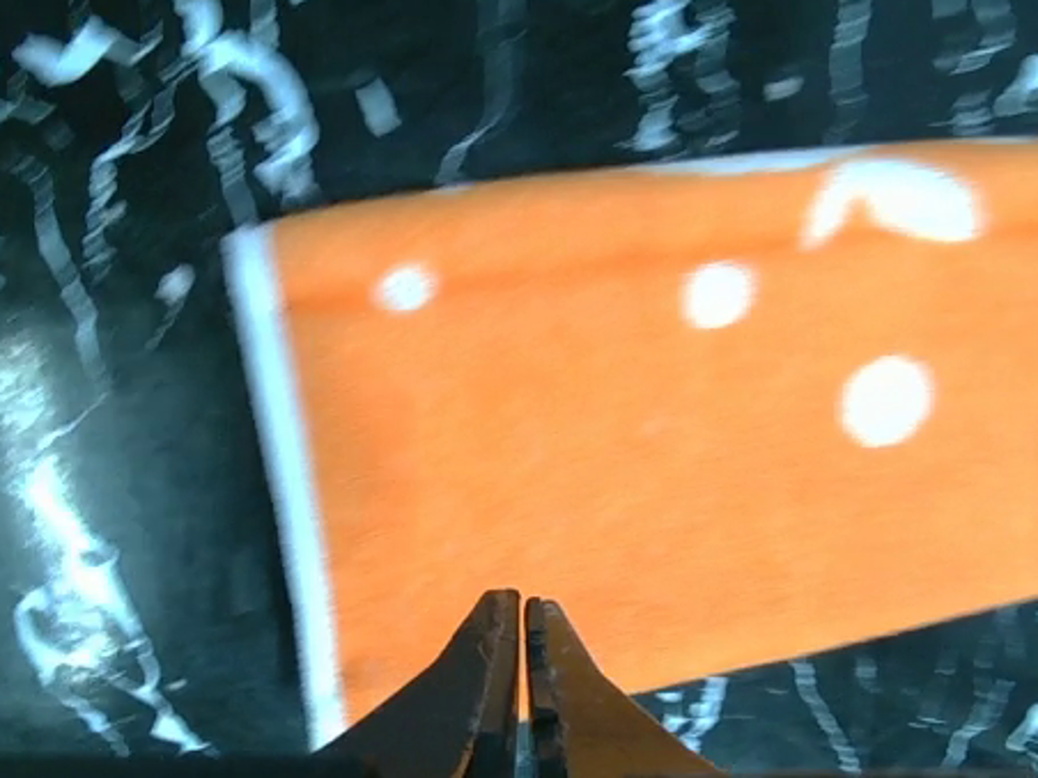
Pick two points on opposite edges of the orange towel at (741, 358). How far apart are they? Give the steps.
Actual size ≈ 13.1 cm
Opposite edges: (710, 162), (790, 656)
Size in pixels = √((790 - 710)² + (656 - 162)²) = 500 px
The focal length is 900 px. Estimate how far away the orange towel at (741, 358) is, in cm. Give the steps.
Distance = focal length × actual size / size in pixels = 900 × 13.1 / 500 = 23.6 cm
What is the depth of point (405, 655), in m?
0.21
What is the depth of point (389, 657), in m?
0.21
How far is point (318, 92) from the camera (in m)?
0.19
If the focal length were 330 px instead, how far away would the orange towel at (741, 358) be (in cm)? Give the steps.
Distance = focal length × actual size / size in pixels = 330 × 13.1 / 500 = 8.6 cm
